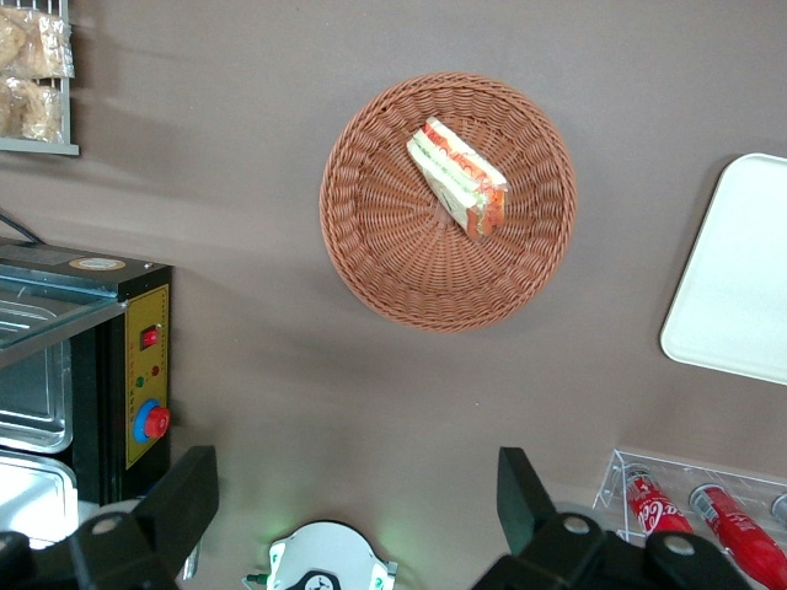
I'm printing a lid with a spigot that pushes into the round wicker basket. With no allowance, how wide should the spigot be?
about 27.7 centimeters
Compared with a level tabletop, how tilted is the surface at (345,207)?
about 52°
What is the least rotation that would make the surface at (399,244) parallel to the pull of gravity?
about 88°
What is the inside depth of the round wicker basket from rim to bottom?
about 4.4 centimeters
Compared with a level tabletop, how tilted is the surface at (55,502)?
about 1°
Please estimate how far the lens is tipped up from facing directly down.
about 15°
